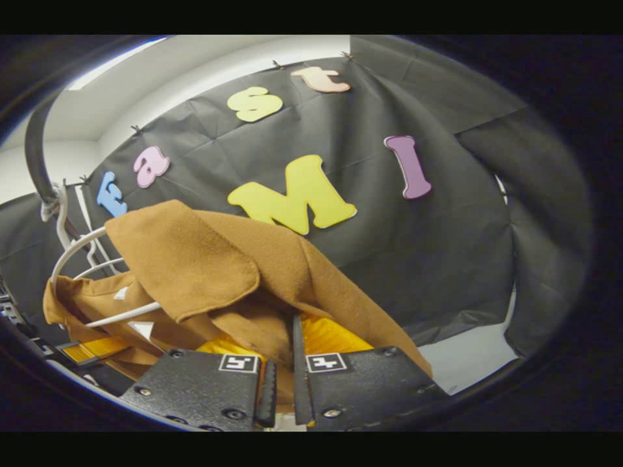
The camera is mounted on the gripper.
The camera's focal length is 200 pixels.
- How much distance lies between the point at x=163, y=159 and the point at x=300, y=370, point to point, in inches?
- 33.1 in.
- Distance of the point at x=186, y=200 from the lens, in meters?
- 0.618 m.
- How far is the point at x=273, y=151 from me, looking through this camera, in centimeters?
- 57.8 cm.
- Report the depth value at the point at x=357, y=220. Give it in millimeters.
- 657 mm.
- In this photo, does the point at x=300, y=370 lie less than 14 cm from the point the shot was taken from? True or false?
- True.
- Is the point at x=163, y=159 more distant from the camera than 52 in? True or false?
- False.
